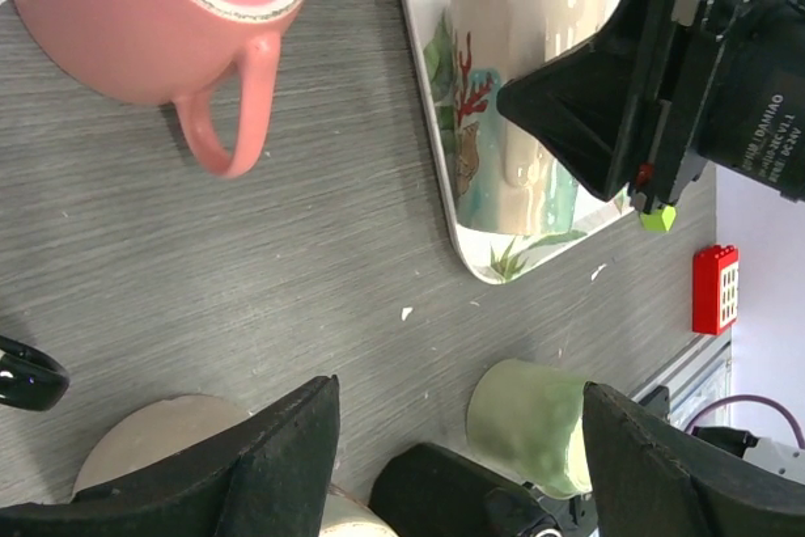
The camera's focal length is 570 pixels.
To reach the pink mug located at (x=151, y=51), the hand has to go left.
The distance between the camera and the tray located at (x=501, y=256) comes out to 42.7 cm.
Centering the tool tip on the tray located at (x=501, y=256) calls for a sideways translation of 2.8 cm right.
The approach-axis offset between the TCP and the pink mug located at (x=151, y=51) is 10.8 cm.
